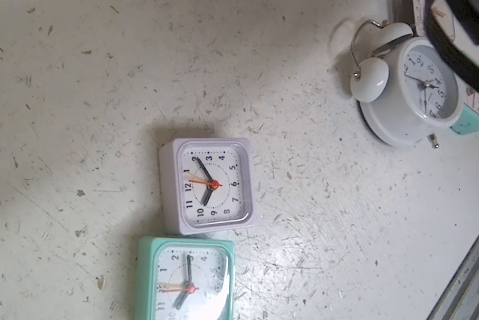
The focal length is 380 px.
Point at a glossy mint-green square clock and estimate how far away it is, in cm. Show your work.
Position in the image: (186, 268)
Opposite edges: (136, 289), (233, 291)
Size in pixels = √((233 - 136)² + (291 - 289)²) = 97 px
True size ≈ 6.2 cm
Depth = focal length × true size / size in pixels = 380 × 6.2 / 97 = 24.3 cm
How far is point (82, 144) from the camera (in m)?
0.25
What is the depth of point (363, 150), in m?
0.35
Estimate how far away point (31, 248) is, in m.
0.23
